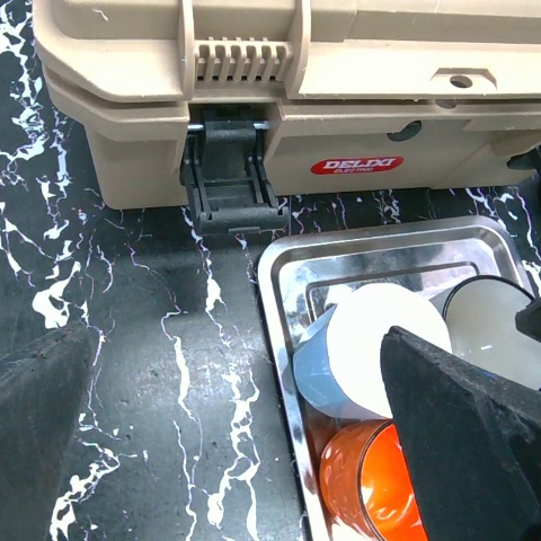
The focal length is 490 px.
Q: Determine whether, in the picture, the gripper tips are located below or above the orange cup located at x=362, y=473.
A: Above
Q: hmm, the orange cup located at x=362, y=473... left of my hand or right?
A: right
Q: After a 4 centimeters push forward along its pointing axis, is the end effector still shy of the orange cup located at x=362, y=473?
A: No
